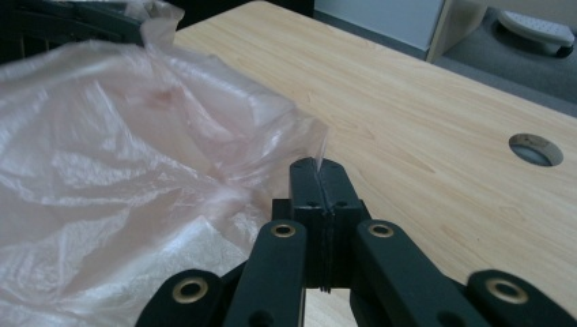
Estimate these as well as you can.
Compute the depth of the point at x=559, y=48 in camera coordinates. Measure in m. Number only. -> 1.444
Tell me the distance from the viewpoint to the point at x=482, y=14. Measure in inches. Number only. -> 63.5
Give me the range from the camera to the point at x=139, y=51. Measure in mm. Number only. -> 170
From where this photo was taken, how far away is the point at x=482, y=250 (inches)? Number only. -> 9.6
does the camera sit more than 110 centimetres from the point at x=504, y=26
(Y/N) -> Y
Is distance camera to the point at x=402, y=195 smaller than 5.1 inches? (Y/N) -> N
